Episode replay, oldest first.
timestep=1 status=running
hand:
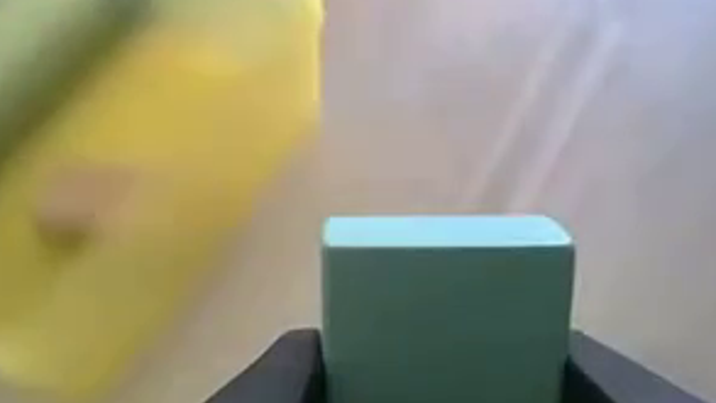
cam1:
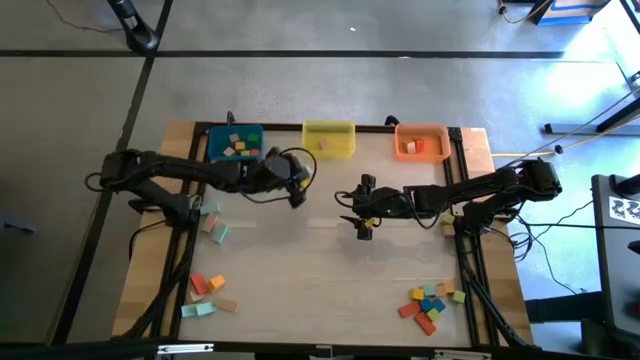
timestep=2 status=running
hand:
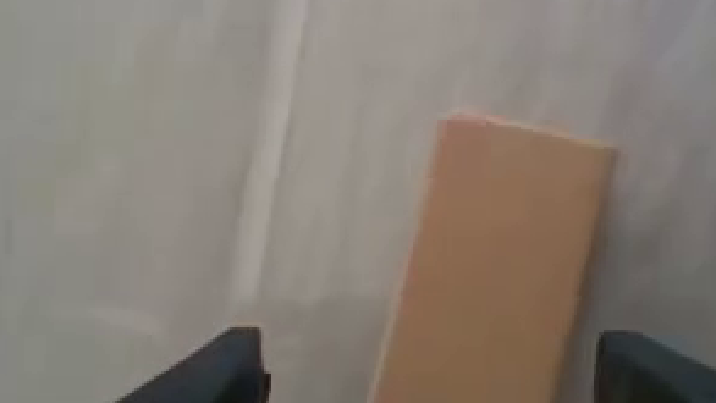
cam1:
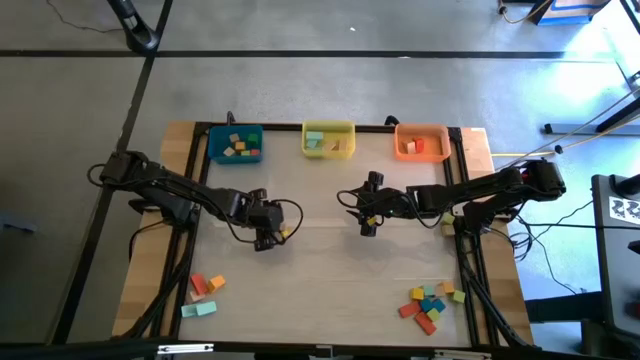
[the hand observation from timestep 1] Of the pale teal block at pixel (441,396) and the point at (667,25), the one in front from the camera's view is the pale teal block at pixel (441,396).
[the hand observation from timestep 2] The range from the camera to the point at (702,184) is 14.1 cm.
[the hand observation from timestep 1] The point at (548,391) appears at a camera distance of 9.3 cm.
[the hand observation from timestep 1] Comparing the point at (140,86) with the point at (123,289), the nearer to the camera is the point at (123,289).
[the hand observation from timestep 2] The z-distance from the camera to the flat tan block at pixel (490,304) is 13.0 cm.
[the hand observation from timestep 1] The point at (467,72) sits 34.8 cm from the camera.
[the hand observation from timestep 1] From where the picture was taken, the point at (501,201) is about 30.6 cm away.
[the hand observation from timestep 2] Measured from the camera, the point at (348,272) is 14.9 cm away.
